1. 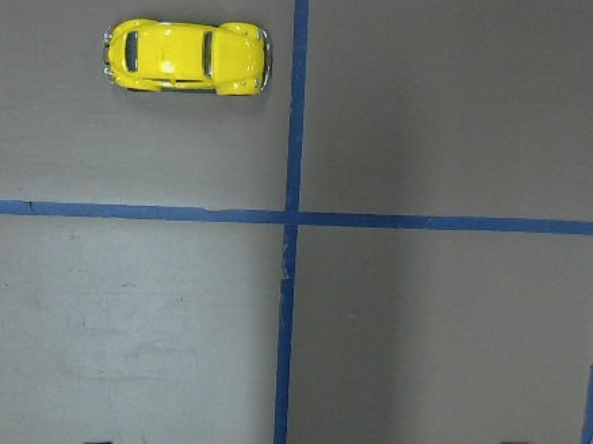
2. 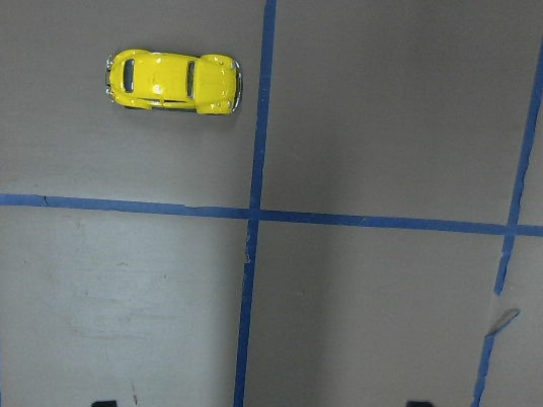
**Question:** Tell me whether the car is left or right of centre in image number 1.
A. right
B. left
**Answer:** B. left

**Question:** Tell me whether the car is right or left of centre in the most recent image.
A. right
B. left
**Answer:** B. left

